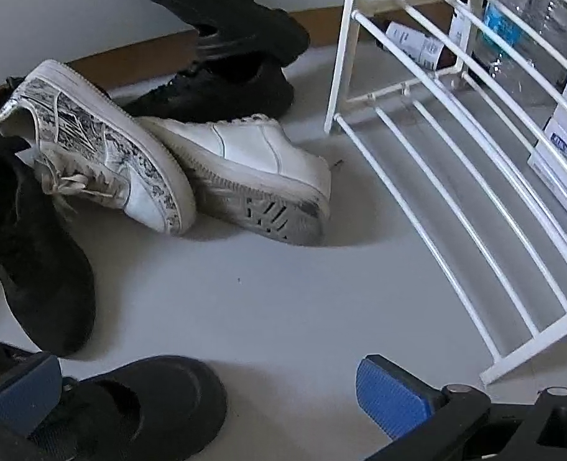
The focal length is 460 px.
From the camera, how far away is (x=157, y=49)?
0.693 meters

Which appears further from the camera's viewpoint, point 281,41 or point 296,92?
point 296,92

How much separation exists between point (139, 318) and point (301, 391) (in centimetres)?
22.1

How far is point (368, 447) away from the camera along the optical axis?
1.549 ft

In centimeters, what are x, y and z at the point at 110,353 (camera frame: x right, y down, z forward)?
(-21.2, 15.2, 52.9)

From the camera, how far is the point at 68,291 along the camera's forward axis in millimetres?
512

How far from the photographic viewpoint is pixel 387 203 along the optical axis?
639 mm

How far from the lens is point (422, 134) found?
0.702m

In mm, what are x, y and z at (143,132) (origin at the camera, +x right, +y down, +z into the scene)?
(-171, -123, 546)

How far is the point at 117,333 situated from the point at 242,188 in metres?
0.240

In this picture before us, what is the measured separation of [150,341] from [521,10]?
75.4 centimetres

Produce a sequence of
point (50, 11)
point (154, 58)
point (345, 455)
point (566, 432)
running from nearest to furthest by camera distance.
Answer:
point (566, 432) → point (345, 455) → point (50, 11) → point (154, 58)

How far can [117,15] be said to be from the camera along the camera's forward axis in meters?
0.615

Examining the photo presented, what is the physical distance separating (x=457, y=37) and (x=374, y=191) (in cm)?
37.6

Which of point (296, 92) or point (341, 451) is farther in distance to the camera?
point (296, 92)

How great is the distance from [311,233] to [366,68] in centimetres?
39.9

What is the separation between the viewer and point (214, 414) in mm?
438

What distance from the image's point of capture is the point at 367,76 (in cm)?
78.4

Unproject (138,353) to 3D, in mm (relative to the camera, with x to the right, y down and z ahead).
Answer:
(-175, 150, 531)

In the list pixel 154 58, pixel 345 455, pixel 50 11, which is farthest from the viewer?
pixel 154 58

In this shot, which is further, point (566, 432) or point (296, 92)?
point (296, 92)

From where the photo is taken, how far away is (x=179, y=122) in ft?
2.012

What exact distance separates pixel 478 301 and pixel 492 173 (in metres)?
0.216
